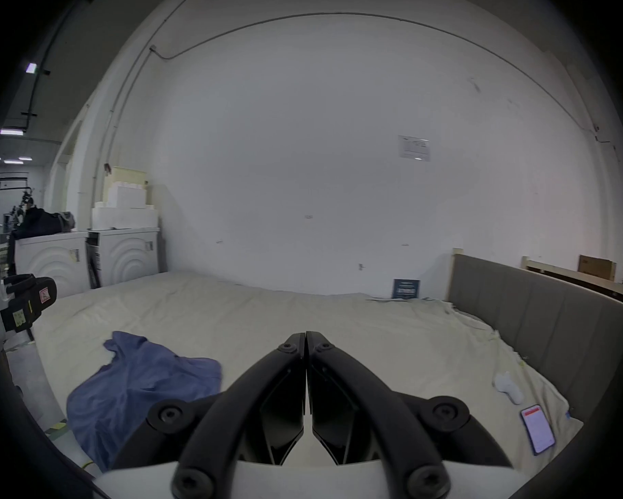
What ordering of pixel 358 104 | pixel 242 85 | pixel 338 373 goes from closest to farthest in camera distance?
pixel 338 373 → pixel 358 104 → pixel 242 85

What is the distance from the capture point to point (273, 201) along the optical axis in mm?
1212

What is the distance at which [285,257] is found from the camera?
1.233m

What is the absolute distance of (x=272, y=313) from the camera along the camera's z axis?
0.827 metres

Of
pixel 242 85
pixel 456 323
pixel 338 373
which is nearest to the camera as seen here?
pixel 338 373

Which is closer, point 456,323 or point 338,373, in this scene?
point 338,373

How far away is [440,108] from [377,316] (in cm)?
148.6

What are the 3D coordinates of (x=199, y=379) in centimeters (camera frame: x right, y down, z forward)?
(-28.5, 33.1, 36.7)

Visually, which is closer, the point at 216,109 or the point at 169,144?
the point at 216,109

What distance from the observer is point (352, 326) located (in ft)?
2.433

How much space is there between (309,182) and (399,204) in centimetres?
57.6

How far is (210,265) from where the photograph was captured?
4.375ft

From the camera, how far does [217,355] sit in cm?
48.2

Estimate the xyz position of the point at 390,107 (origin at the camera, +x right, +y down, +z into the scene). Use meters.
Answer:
(0.545, -0.971, 1.027)

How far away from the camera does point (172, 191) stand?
4.398 ft

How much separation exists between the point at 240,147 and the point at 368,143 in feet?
2.874

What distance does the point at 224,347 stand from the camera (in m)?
0.526

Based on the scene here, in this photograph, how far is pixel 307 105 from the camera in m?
1.107

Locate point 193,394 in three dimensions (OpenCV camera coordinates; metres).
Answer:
(-0.274, 0.339, 0.313)

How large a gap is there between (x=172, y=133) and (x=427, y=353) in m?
2.327

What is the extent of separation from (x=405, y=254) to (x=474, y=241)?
1.765 feet

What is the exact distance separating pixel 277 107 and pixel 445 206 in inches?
52.58

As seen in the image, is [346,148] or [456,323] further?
[346,148]
